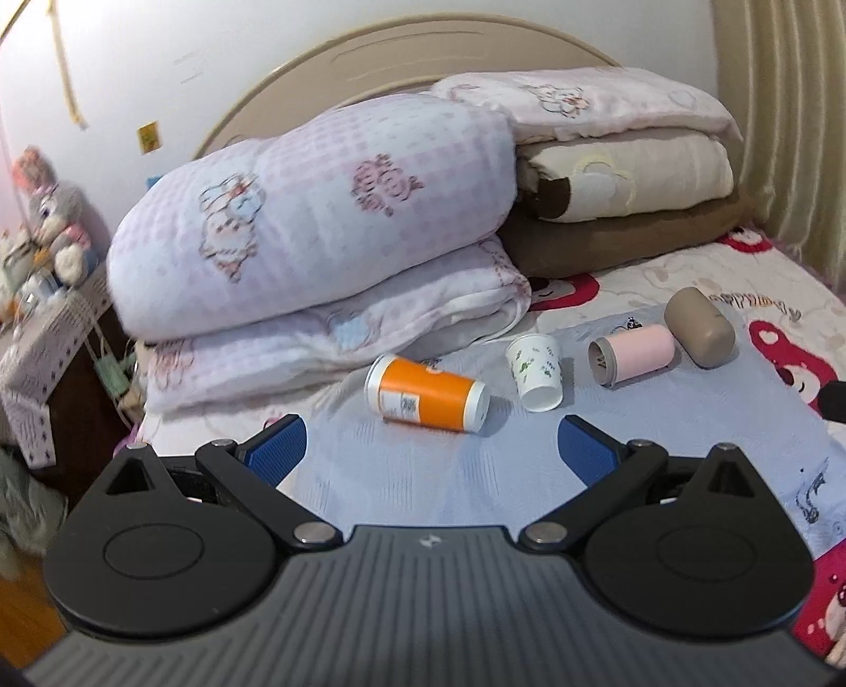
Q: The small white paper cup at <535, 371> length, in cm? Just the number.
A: 9.8
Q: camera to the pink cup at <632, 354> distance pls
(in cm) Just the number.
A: 44.3
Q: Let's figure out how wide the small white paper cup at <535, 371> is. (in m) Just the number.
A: 0.059
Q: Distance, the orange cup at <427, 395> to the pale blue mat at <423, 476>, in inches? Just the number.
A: 3.6
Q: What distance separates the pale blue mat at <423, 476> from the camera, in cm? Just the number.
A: 42.0
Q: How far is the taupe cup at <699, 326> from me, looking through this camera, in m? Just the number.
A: 0.435
